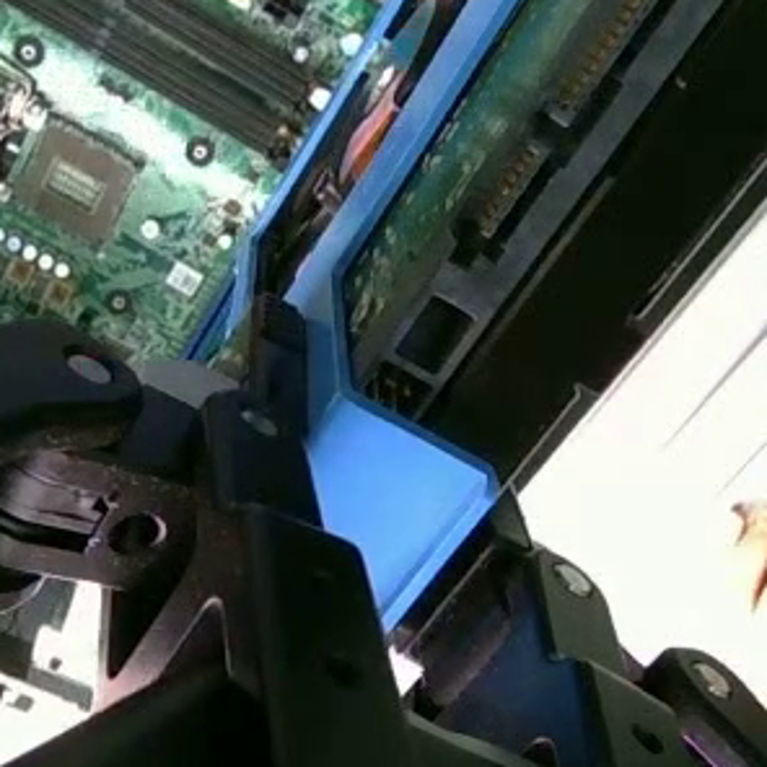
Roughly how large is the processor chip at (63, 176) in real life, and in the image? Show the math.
Actual size ~ 4.2 cm
Opposite edges: (28, 158), (123, 206)
Apparent size = sqrt((123 - 28)**2 + (206 - 158)**2) = 106 px
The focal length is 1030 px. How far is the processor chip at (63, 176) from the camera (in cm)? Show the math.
Distance = focal length * actual size / apparent size = 1030 * 4.2 / 106 = 40.8 cm
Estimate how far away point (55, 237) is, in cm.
43.1
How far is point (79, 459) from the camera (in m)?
0.104
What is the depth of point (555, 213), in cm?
13.1
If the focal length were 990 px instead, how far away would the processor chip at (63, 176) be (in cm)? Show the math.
Distance = focal length * actual size / apparent size = 990 * 4.2 / 106 = 39.2 cm
